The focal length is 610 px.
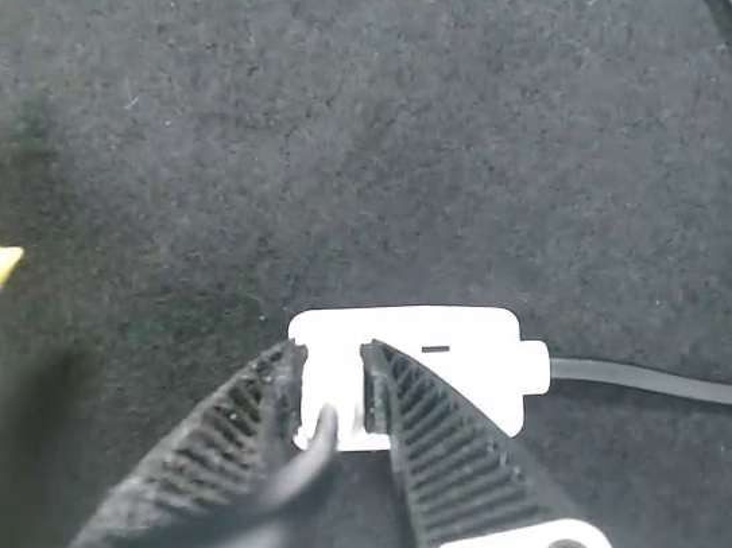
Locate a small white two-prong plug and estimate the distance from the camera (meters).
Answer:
(471,353), 0.137 meters

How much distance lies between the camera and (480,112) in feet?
0.479

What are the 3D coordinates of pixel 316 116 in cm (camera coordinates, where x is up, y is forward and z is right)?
(3.7, 14.6, -1.2)

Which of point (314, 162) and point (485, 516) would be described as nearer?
point (485, 516)

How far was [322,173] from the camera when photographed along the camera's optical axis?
146 mm

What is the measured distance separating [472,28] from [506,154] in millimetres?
31

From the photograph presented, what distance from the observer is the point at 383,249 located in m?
0.145

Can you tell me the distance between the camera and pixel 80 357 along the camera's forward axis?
14.5 centimetres

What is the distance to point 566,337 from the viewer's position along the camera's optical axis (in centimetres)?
14.5

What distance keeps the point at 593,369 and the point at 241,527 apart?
0.095 m

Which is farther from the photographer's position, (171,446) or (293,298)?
(293,298)

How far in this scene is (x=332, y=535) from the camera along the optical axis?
14.5 centimetres

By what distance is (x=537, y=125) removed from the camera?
0.146m

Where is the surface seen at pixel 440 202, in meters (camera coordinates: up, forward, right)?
(0.017, 0.145, 0.018)

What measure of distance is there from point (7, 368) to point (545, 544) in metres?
0.127

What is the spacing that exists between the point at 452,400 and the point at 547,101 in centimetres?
7.9

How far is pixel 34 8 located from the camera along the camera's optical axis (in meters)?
0.148
